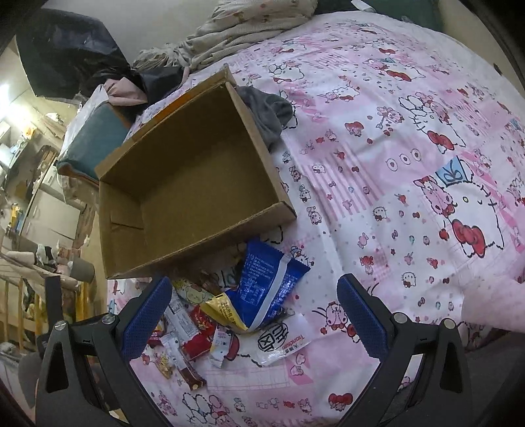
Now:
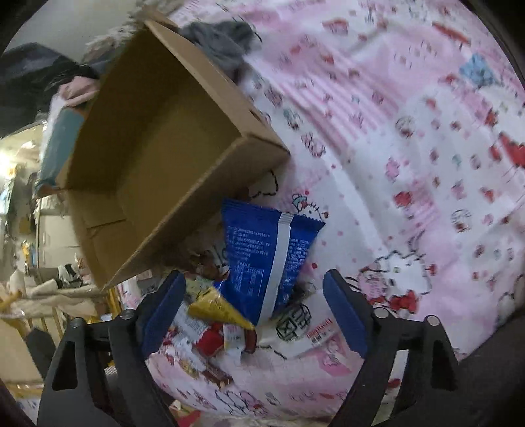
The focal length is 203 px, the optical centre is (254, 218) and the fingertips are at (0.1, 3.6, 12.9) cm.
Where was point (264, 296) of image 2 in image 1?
[260, 307]
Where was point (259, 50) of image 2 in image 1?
[293, 130]
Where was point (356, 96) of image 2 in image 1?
[352, 186]
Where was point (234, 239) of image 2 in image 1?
[250, 263]
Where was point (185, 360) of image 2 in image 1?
[166, 358]
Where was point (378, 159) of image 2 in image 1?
[354, 232]
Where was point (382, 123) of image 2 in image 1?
[364, 208]
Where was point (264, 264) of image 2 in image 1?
[266, 285]
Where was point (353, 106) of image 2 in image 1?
[348, 193]
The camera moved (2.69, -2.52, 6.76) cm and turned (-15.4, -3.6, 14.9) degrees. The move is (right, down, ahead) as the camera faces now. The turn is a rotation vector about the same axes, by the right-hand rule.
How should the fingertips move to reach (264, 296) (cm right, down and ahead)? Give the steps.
Same point in image 1: (260, 307)
Lens distortion: small
Without the rotation = (260, 307) rotated by (15.4, 3.6, -14.9) degrees = (286, 243)
Disparity in y = 243 - 296 = -53 px
Pixels from centre = 243 - 218 = 25 px
Depth = (focal length · move down - pixels from centre · move ahead) / disparity = (203 · (-2.52) - 25 · 6.76) / (-53) = (-511.56 - 169) / (-53) = -680.56 / (-53) = 12.8 cm
Right of the camera ≈ 0.7 cm
Down from the camera ≈ 5.2 cm
Offset = (right, down, depth) - fingertips = (0.7, 5.2, 12.8) - (0.1, 3.6, 12.9) = (0.6, 1.6, -0.1) cm
Between the fingers? maybe
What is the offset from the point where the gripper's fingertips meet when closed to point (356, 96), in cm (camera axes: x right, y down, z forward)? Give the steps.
Same point in image 1: (352, 186)
Lens distortion: too large to triangulate
Depth by eye ≈ 13.4 cm
Right of the camera ≈ 8.8 cm
Down from the camera ≈ -10.5 cm
Offset = (right, down, depth) - fingertips = (8.8, -10.5, 13.4) - (0.1, 3.6, 12.9) = (8.7, -14.1, 0.5) cm
Between the fingers? no
